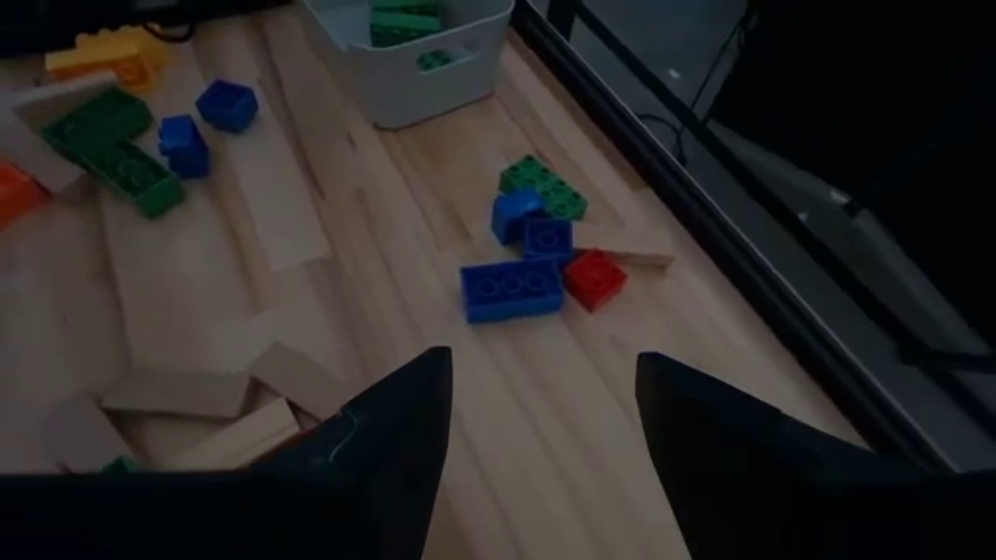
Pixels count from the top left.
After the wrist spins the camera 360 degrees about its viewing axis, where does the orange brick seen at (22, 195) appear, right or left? left
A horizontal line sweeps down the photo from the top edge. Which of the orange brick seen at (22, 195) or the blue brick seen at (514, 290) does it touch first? the orange brick
